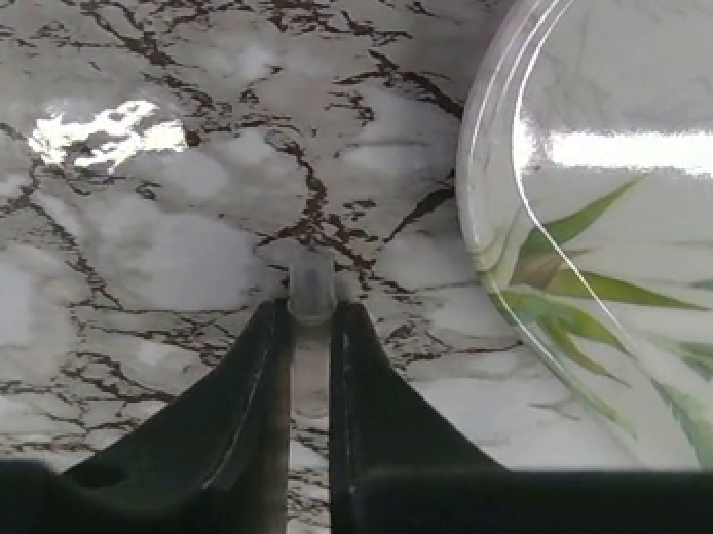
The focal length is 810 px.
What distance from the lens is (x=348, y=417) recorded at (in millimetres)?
93

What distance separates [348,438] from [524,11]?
0.061 meters

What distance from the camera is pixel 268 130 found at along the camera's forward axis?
13.3cm

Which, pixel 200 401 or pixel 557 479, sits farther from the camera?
pixel 200 401

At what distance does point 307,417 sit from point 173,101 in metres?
0.071

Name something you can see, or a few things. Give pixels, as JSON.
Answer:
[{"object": "small clear pen cap", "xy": [305, 282]}]

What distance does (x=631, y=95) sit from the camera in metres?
0.128

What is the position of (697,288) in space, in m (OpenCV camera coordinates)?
(0.063, 0.004, 0.148)

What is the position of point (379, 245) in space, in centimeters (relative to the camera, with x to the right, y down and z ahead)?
(0.4, -0.4, 14.5)

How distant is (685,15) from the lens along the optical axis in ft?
0.399

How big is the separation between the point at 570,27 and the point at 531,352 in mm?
65

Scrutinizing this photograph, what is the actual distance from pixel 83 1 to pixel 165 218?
3.9cm

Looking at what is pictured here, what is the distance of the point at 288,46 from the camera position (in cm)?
12.6

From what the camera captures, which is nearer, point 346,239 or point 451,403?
point 346,239

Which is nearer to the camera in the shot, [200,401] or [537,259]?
[200,401]

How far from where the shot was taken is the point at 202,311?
0.151m

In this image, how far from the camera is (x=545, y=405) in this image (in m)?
0.167

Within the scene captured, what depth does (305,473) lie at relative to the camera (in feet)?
0.572
